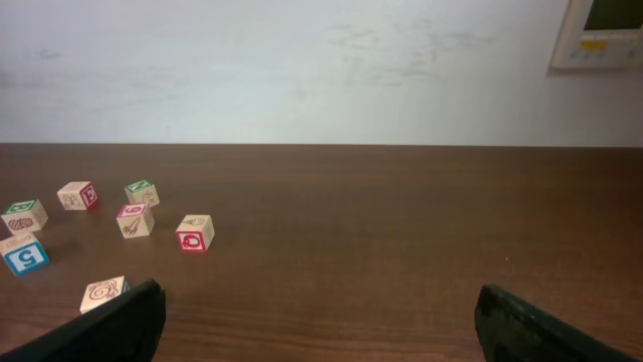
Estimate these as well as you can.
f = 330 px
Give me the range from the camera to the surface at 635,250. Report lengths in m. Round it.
Its depth is about 0.36 metres.
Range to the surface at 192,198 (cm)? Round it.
It's 47 centimetres away.
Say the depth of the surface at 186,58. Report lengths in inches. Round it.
The depth is 23 inches.
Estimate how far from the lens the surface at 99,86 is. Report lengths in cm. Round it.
It's roughly 61 centimetres from the lens.
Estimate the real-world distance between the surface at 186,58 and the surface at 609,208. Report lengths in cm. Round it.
Somewhere around 69 centimetres.
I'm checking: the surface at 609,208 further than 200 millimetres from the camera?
yes
